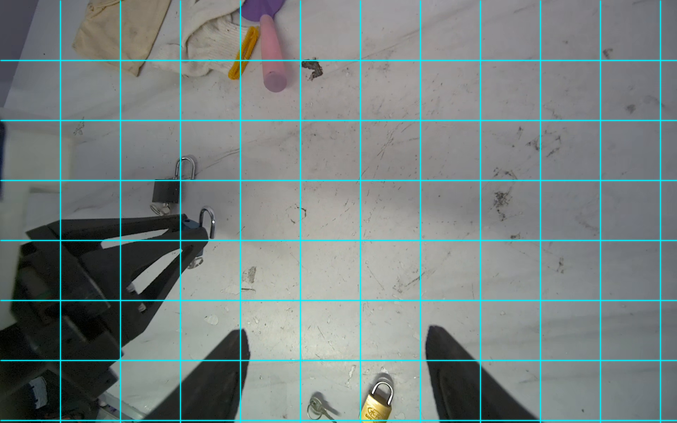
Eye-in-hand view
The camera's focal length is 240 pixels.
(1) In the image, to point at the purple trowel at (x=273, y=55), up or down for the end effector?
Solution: up
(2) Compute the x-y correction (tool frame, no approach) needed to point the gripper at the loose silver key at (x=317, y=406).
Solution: left: 0.7 inches, down: 7.8 inches
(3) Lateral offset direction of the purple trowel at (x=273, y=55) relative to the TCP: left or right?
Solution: left
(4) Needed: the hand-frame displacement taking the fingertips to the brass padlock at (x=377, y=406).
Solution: right: 1.7 inches, down: 7.0 inches, forward: 2.3 inches
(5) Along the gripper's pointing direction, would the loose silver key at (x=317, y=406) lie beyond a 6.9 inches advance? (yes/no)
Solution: no
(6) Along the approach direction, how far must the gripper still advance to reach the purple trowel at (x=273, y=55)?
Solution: 9.8 inches
